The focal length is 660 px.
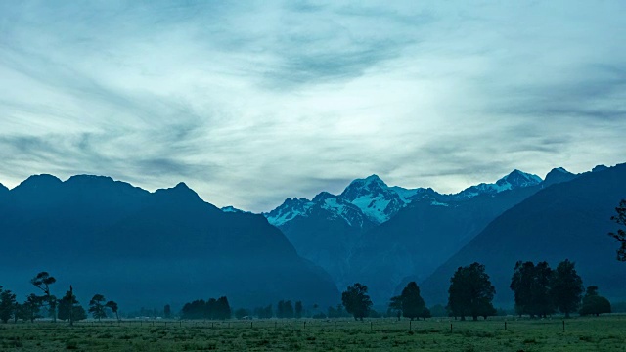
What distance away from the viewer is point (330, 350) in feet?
217

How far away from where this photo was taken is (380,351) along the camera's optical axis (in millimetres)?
64562

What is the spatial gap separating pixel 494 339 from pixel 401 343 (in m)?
12.7

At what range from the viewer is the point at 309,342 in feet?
259

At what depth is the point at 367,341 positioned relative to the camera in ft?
260

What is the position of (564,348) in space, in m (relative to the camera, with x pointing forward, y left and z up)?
(64.62, -24.74, -16.96)

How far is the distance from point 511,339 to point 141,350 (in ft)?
139

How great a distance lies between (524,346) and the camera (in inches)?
2640

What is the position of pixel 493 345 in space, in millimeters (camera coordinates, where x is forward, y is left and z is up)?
(69375, -19032, -17898)

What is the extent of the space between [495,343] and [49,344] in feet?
171

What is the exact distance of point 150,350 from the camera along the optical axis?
68562 millimetres

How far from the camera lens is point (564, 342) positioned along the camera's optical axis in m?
72.0

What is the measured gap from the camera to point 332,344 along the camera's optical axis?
7488cm

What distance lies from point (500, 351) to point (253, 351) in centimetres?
2402

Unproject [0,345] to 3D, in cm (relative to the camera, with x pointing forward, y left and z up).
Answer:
(7556, 3590, -1949)

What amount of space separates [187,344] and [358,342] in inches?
791

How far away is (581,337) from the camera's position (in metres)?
77.8

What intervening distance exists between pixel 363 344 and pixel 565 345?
21.5m
